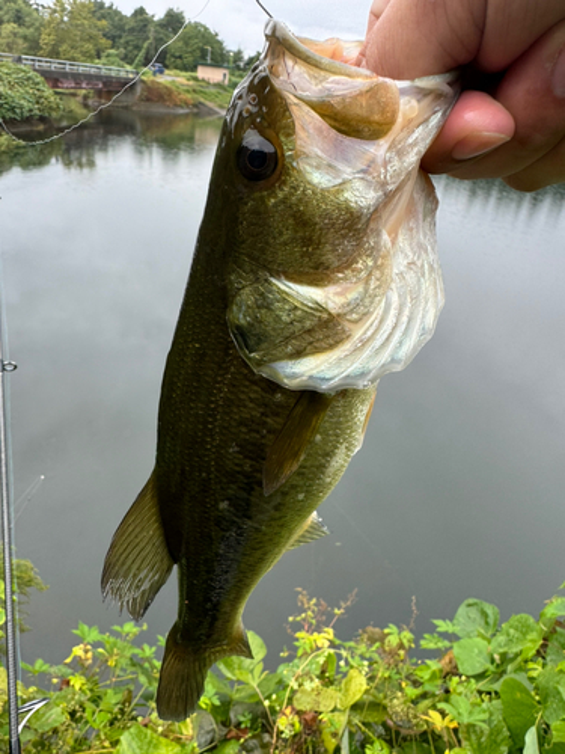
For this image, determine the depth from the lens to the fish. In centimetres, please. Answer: 23.1
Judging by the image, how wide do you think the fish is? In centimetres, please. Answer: 7.9
